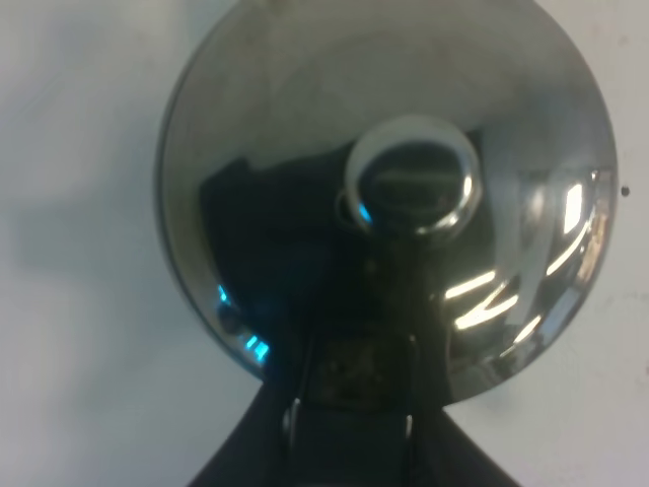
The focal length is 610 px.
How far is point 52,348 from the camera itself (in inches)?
8.52

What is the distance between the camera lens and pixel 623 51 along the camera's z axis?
8.16 inches

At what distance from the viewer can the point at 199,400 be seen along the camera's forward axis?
0.215 meters

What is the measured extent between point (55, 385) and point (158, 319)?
0.043m

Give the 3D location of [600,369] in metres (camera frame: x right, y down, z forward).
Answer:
(0.091, 0.041, 0.209)

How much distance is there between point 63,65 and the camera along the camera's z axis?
21.5cm

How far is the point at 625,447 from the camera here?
0.209 meters

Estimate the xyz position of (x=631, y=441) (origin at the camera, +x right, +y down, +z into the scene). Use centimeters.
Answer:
(10.2, 6.5, 20.9)

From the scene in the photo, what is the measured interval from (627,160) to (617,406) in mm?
82

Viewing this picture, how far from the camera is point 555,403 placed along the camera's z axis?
210 mm

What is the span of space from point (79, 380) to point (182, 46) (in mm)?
121

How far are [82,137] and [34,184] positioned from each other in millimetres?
23

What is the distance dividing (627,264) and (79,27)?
20.3 cm

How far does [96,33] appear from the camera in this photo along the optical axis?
0.702ft

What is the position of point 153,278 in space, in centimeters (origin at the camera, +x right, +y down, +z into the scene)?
(-6.1, 1.1, 21.5)

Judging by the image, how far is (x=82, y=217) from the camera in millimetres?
215

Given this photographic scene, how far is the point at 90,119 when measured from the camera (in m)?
0.215
